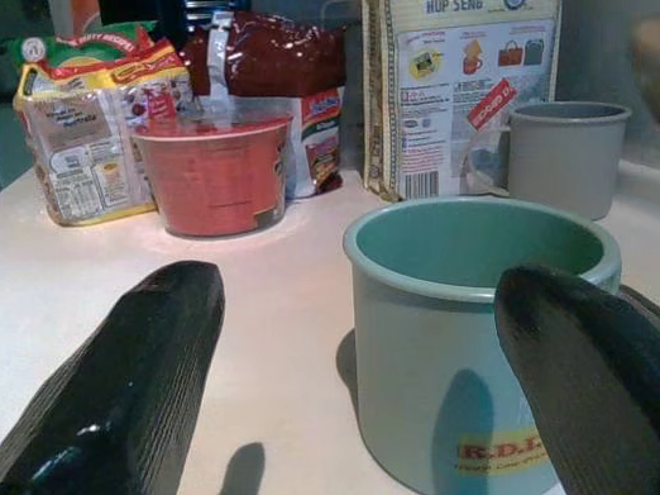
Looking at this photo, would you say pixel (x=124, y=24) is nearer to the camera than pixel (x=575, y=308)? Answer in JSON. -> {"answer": false}
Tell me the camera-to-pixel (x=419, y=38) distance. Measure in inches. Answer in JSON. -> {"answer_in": 15.4}
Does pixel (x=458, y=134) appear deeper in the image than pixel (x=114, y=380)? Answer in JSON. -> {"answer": true}
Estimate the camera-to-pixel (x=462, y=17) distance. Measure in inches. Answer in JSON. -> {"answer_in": 15.3}
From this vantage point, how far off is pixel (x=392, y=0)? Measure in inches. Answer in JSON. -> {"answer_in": 15.2}
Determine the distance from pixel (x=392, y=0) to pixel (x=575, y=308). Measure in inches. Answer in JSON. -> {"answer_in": 14.5}
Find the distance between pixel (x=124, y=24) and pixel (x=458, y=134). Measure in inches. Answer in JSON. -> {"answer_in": 14.3}
